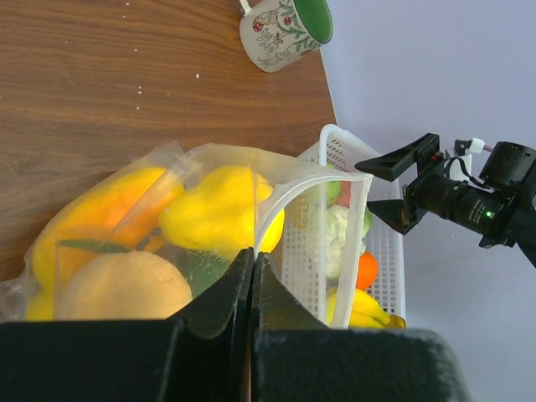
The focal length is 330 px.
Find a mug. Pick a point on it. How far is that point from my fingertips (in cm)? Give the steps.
Where the fingertips would meet: pixel (255, 257), depth ≈ 14.8 cm
Mug: pixel (281, 31), depth ≈ 46.9 cm
Forward = object depth − fingertip depth = 46.9 − 14.8 = 32.1 cm
Right of the fingertips ≈ 2.0 cm
Down from the fingertips ≈ -27.4 cm
Distance = √(forward² + right² + down²) = √(32.1² + 2.0² + (-27.4)²) = 42.3 cm
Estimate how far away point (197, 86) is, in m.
0.44
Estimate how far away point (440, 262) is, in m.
0.67
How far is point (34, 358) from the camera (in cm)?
3.1
